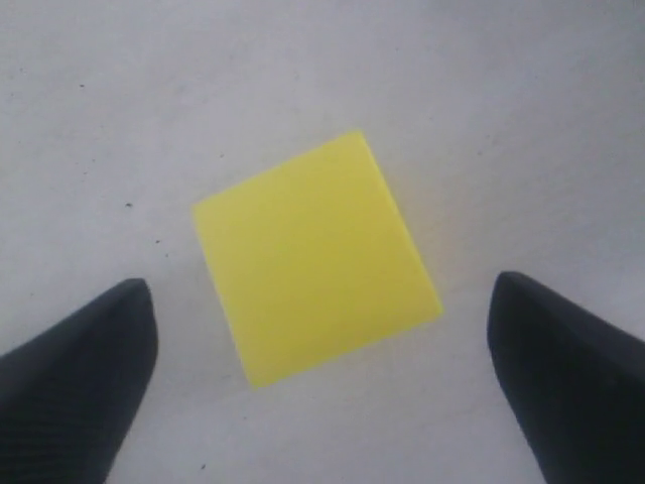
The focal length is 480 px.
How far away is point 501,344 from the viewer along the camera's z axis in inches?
4.44

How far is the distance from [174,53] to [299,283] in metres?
0.15

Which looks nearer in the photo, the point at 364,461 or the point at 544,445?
the point at 544,445

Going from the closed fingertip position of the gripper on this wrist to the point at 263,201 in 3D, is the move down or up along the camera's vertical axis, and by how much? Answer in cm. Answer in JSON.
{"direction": "up", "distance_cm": 3.4}

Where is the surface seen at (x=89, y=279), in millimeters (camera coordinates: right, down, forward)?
(-105, 28, 228)

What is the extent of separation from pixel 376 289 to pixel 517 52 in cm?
12.7

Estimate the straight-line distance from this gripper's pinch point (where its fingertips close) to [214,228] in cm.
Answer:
5.0

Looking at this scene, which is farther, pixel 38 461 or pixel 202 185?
pixel 202 185

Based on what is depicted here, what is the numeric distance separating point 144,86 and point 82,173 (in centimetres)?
5.3

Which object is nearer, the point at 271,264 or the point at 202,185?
the point at 271,264

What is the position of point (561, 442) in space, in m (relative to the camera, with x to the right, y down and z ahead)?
(0.045, 0.041, 0.090)

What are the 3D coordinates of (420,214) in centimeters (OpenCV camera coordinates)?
(4.3, -0.2, 19.8)

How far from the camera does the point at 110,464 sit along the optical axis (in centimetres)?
9.9

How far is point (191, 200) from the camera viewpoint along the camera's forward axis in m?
0.22

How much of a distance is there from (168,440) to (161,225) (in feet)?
0.30

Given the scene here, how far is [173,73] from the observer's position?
238 millimetres

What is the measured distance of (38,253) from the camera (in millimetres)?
236

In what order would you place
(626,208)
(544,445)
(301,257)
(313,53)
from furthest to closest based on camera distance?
(313,53)
(626,208)
(301,257)
(544,445)

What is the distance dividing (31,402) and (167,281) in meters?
0.15

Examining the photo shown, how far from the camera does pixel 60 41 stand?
0.843 ft

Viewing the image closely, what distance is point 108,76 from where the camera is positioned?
0.808 feet

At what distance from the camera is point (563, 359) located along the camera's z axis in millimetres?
89

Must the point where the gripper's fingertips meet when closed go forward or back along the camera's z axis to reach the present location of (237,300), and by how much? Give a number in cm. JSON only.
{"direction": "forward", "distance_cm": 2.3}

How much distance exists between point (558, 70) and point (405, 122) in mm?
63

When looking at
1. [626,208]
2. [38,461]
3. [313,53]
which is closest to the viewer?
[38,461]

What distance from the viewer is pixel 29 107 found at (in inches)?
9.99

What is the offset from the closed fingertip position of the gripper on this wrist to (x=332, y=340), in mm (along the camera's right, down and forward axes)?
(5, 6, 16)
